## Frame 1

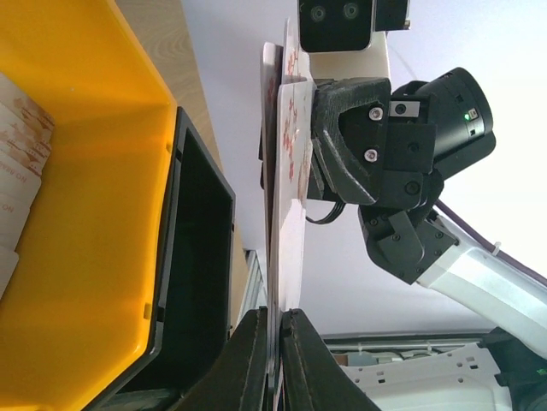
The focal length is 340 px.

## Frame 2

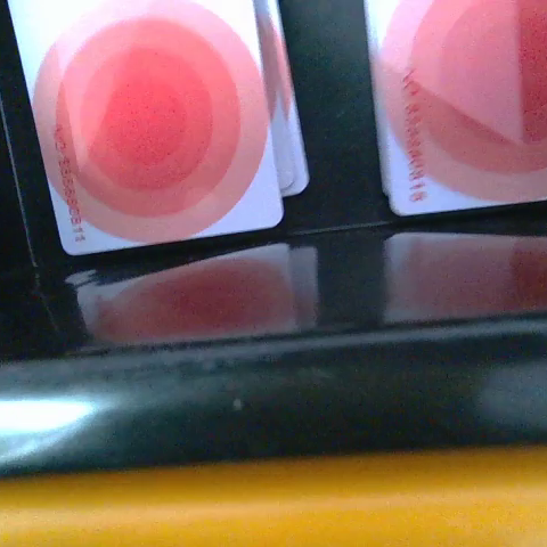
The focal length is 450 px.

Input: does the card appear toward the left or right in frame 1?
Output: Left.
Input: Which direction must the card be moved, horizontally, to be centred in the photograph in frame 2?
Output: Right.
